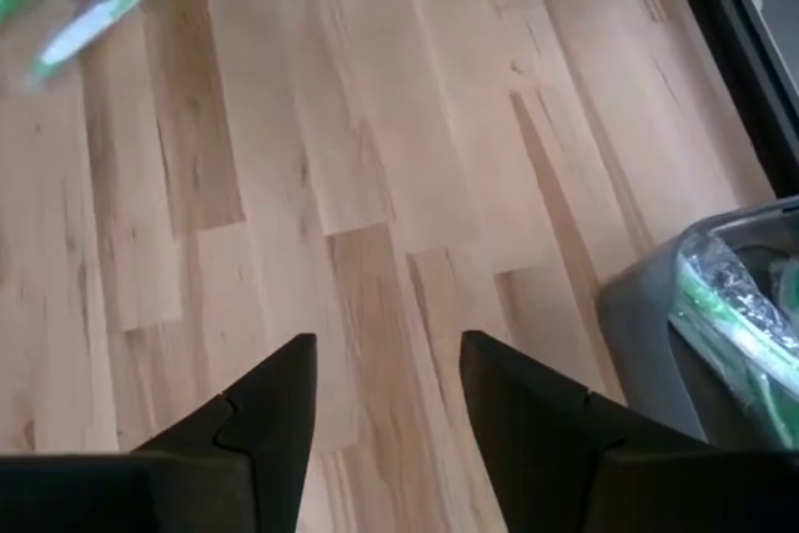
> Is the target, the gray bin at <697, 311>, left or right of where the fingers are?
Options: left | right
right
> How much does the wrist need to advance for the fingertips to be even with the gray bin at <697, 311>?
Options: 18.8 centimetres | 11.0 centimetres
11.0 centimetres
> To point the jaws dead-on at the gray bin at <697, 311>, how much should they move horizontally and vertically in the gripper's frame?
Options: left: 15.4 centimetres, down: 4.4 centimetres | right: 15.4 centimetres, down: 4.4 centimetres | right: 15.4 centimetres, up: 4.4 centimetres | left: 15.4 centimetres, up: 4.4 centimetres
right: 15.4 centimetres, down: 4.4 centimetres
